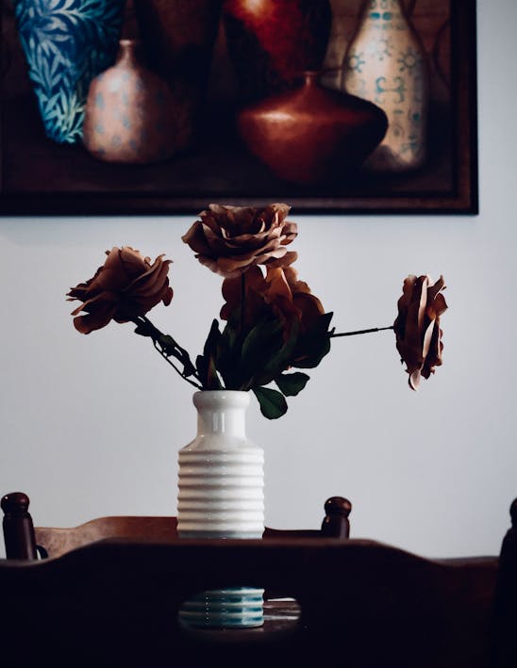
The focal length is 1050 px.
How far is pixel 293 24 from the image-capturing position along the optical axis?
2.08m

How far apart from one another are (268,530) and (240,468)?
459 millimetres

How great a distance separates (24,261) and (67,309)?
0.13 m

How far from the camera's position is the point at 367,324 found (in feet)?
6.75

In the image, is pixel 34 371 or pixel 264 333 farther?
pixel 34 371

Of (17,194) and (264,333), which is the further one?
(17,194)

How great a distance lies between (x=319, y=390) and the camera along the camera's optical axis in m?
2.05

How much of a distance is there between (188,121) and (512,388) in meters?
0.82

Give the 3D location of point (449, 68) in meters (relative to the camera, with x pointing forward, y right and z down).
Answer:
(2.09, 0.38, -0.53)

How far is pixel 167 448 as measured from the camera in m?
2.03

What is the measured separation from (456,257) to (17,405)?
0.90 metres

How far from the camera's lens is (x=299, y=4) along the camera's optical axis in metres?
2.09

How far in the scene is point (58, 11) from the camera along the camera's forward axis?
6.80 feet

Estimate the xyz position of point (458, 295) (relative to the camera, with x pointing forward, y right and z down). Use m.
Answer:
(2.07, 0.39, -0.08)

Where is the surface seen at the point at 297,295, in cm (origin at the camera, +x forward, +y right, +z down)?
(113, 4, -4)

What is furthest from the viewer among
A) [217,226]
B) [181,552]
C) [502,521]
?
[502,521]

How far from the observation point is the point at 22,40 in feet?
6.80

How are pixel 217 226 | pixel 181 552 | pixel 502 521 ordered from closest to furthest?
pixel 181 552
pixel 217 226
pixel 502 521

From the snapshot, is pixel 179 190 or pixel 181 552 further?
pixel 179 190

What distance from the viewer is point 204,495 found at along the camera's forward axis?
3.44 feet

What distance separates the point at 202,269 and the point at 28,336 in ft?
1.19

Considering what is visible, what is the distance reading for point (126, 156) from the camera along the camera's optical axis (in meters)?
2.06

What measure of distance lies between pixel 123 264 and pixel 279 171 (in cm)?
101
